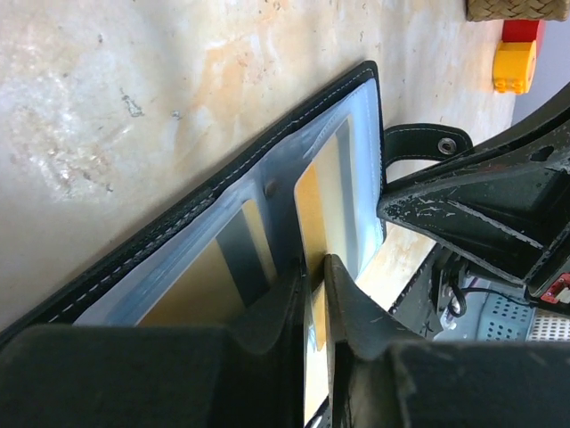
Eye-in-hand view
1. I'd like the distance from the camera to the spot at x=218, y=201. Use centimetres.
11.0 cm
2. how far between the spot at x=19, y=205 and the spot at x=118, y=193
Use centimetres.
1.9 cm
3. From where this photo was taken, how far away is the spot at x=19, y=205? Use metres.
0.076 m
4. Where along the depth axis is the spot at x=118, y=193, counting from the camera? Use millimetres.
91 mm
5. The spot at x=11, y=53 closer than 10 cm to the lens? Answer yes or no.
Yes
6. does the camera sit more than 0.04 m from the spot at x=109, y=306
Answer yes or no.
Yes
